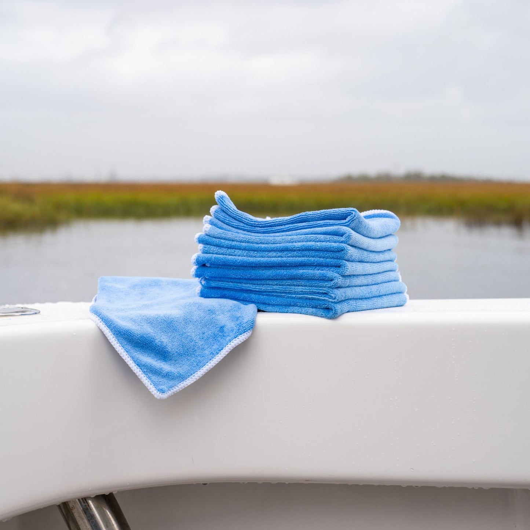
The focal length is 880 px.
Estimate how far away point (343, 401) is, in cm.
104.4
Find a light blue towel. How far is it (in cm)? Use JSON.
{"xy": [301, 293], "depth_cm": 106.1}
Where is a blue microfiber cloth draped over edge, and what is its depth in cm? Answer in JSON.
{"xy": [168, 328], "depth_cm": 102.3}
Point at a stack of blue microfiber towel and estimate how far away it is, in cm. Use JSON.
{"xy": [299, 259], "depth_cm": 104.7}
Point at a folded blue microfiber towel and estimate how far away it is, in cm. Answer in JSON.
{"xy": [325, 307], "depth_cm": 105.0}
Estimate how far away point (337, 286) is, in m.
1.049
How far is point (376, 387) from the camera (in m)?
1.040
